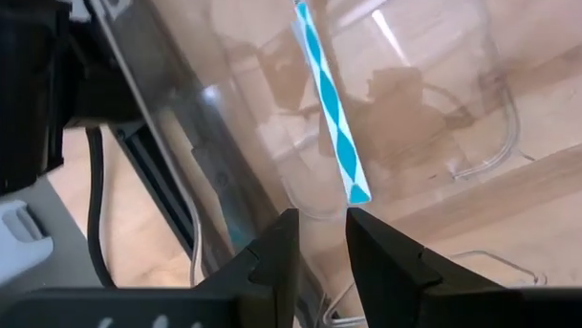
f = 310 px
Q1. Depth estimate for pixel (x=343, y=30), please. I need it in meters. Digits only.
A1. 0.186

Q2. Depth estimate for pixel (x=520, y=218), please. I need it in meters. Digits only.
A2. 0.178

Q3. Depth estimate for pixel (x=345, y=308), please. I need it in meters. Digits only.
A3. 0.226

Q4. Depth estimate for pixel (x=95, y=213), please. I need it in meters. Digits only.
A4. 0.273

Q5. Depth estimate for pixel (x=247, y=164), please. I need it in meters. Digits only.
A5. 0.225

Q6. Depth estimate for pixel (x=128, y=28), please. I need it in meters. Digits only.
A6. 0.164

